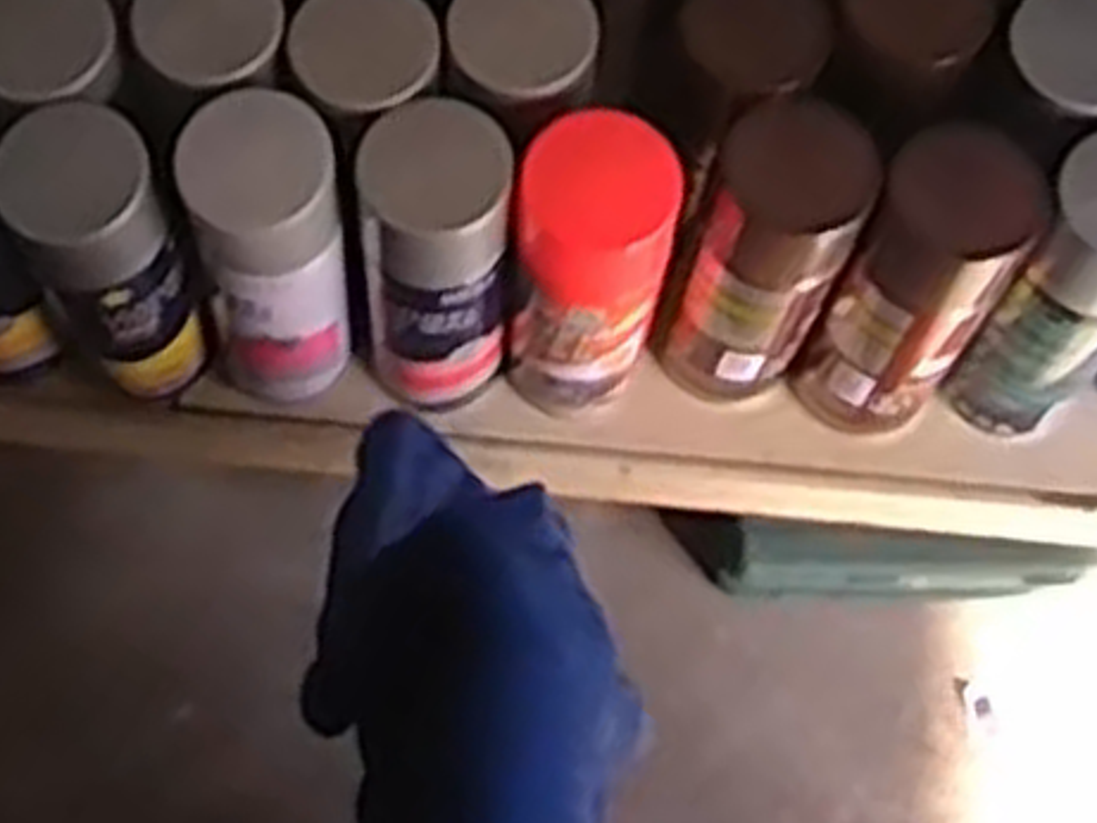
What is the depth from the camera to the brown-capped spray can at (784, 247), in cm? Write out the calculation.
Opposite edges: (834, 107), (689, 392)
Physical size across the view ≈ 14.0 cm
Apparent size = √((834 − 689)² + (392 − 107)²) = 320 px
Focal length ≈ 1750 px
Distance from the camera = focal length × physical size / apparent size = 1750 × 14.0 / 320 = 76.6 cm
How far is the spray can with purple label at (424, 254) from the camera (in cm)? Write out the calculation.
Opposite edges: (438, 95), (438, 413)
Physical size across the view ≈ 14.0 cm
Apparent size = 413 − 95 = 318 px
Distance from the camera = focal length × physical size / apparent size = 1750 × 14.0 / 318 = 77.0 cm
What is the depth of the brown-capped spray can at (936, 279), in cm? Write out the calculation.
Opposite edges: (997, 130), (858, 434)
Physical size across the view ≈ 14.6 cm
Apparent size = √((997 − 858)² + (434 − 130)²) = 334 px
Distance from the camera = focal length × physical size / apparent size = 1750 × 14.6 / 334 = 76.5 cm
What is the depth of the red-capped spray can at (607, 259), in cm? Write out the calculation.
Opposite edges: (604, 108), (589, 409)
Physical size across the view ≈ 13.1 cm
Apparent size = √((604 − 589)² + (409 − 108)²) = 301 px
Distance from the camera = focal length × physical size / apparent size = 1750 × 13.1 / 301 = 76.2 cm
